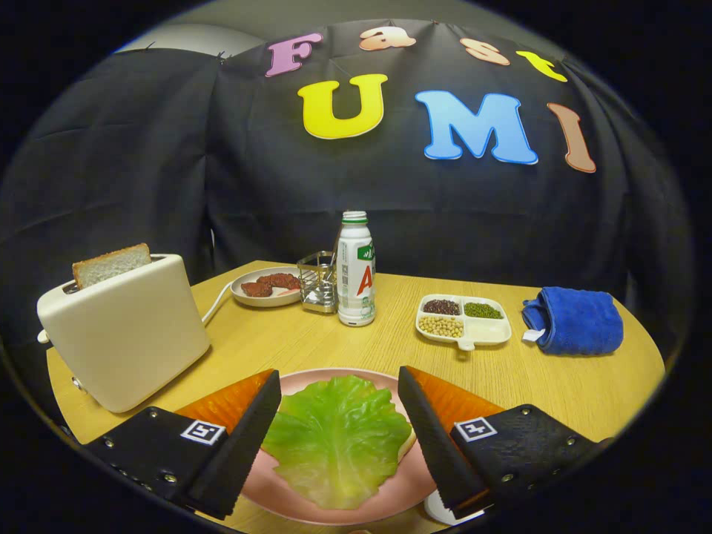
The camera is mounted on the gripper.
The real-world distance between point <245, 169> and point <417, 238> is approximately 66.9 cm.
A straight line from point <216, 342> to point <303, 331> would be 14.5 cm long.
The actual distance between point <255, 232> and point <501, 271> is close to 84.7 cm.
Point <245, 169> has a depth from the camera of 76.3 cm.
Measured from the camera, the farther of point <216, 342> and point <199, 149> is point <199, 149>.
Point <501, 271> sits 63.8 cm from the camera.
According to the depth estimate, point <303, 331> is 37.2 cm from the camera.
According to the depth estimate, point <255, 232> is 83.6 cm from the camera.
